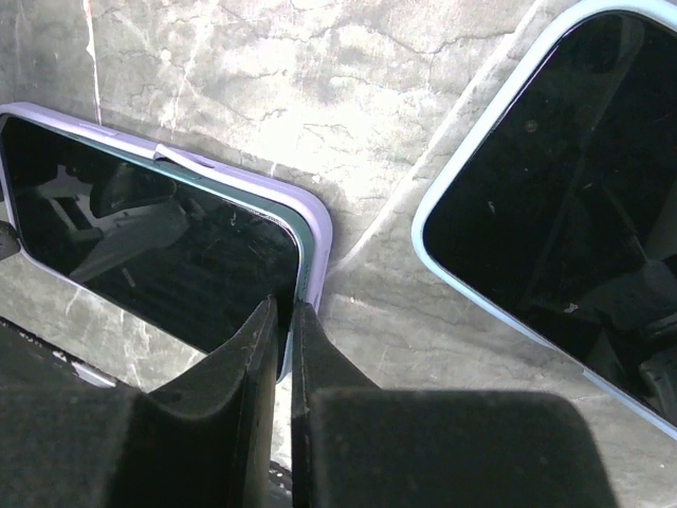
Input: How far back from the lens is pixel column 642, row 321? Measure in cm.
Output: 11.6 cm
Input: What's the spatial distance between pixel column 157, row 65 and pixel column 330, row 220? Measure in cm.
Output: 7.9 cm
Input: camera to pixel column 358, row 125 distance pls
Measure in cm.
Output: 13.4 cm
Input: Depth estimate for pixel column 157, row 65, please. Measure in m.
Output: 0.150 m
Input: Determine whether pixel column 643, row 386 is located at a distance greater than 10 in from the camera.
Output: no
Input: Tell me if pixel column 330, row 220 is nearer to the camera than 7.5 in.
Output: yes
